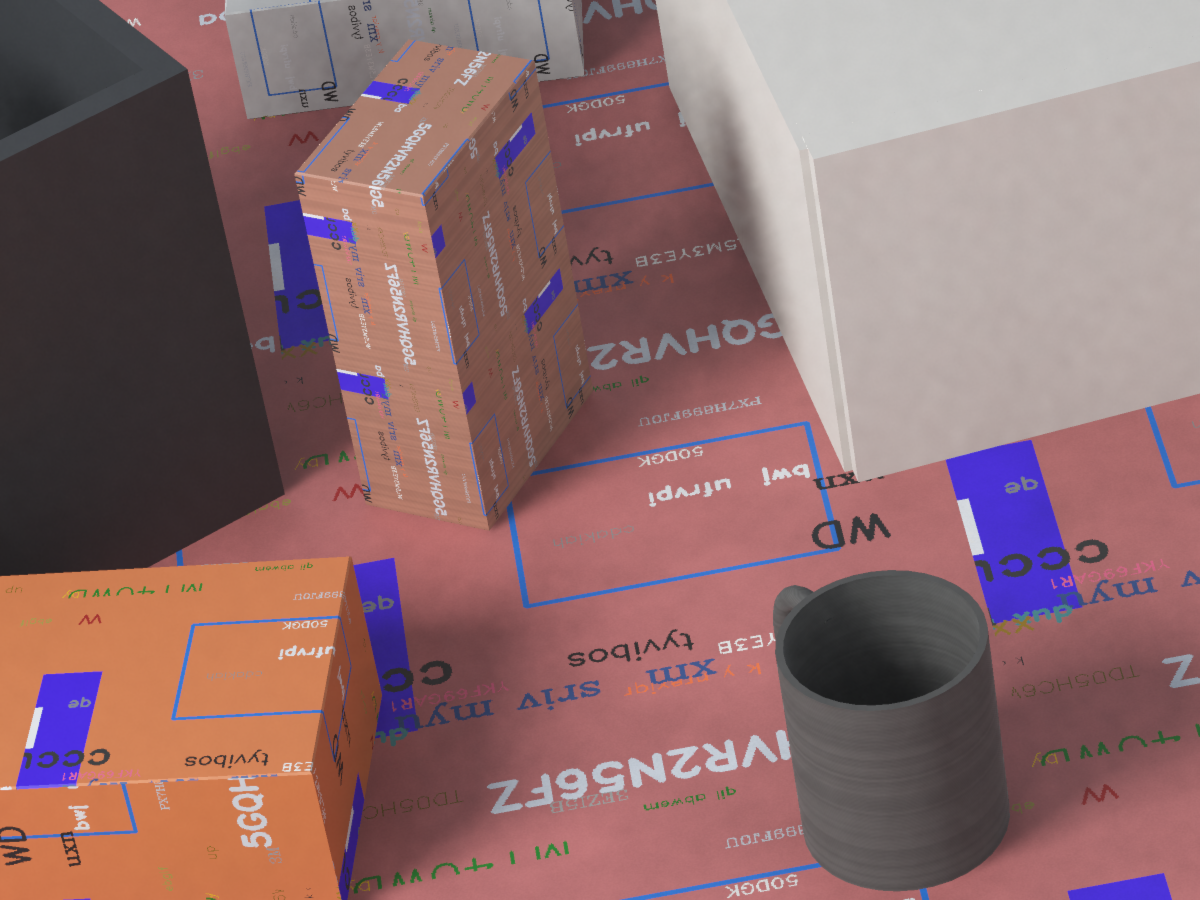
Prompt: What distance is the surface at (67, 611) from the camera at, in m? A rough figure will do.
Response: 2.0 m

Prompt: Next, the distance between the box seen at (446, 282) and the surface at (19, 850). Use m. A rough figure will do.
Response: 0.3 m

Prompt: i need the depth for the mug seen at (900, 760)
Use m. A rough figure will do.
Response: 1.9 m

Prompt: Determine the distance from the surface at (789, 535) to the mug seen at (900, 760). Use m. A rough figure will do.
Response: 0.2 m

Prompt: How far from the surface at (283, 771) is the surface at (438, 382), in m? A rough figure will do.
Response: 0.2 m

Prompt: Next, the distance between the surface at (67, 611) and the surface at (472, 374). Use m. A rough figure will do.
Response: 0.2 m

